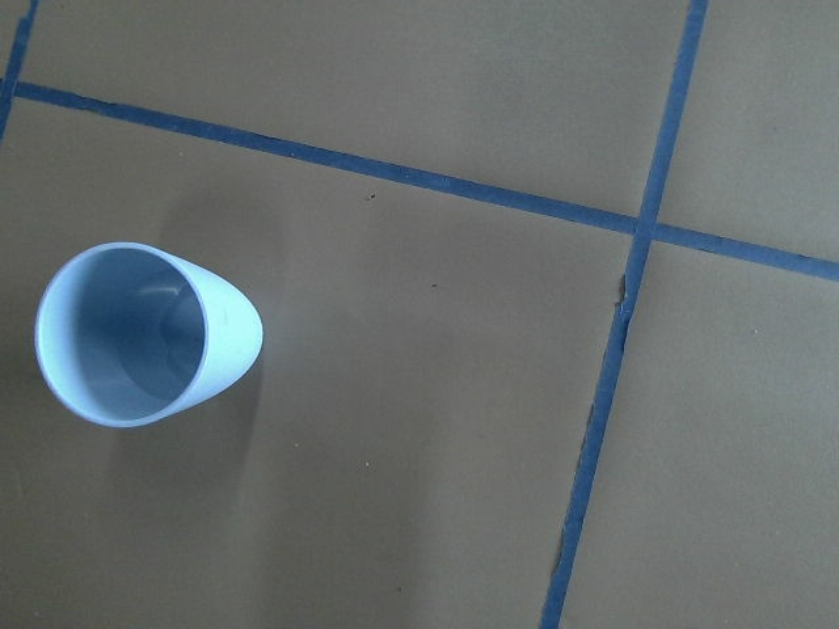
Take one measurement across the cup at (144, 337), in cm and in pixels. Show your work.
Actual size ≈ 7.9 cm
Opposite edges: (101, 424), (183, 260)
Size in the image = √((183 − 101)² + (424 − 260)²) = 183 px
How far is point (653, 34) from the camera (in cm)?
35.2
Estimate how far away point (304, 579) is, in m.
0.35
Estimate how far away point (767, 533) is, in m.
0.34
